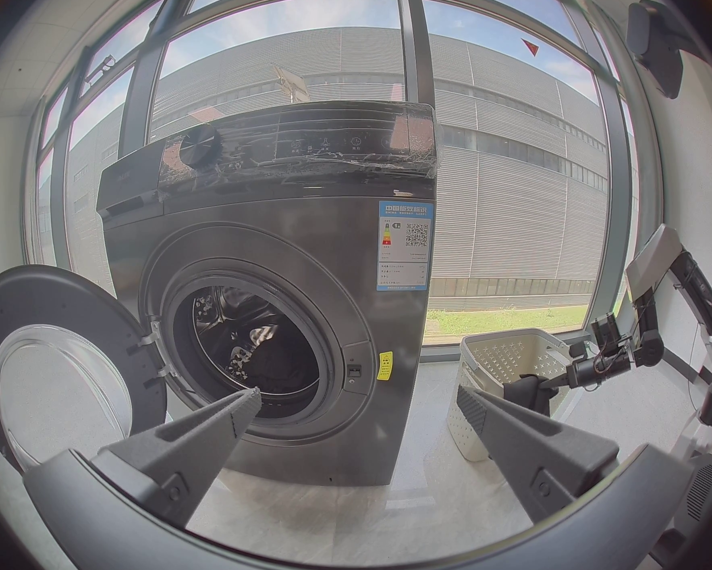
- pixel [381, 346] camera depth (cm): 29.2
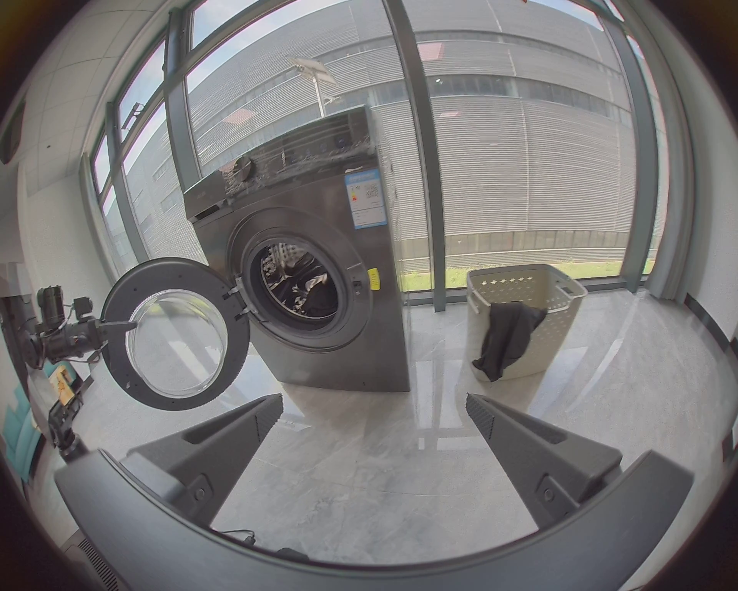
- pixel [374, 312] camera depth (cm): 51.7
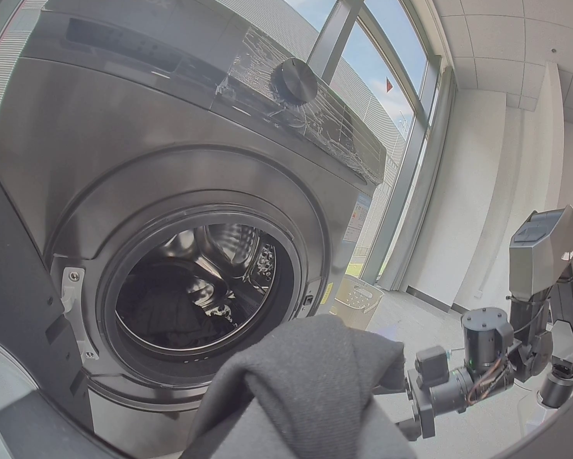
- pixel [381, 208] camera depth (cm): 187.7
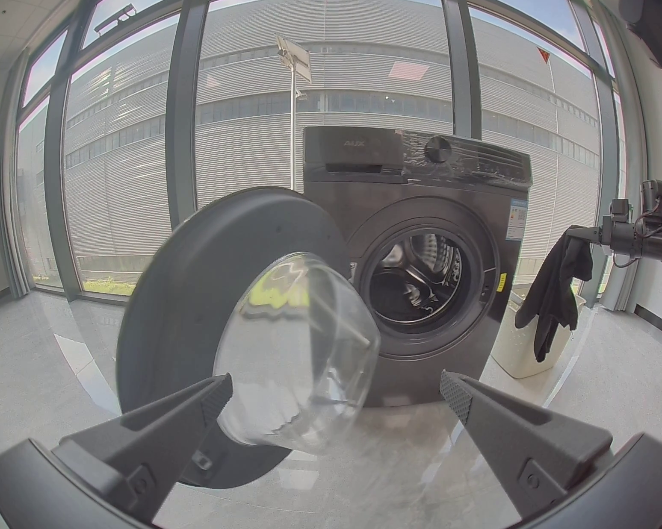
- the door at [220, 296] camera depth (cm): 19.0
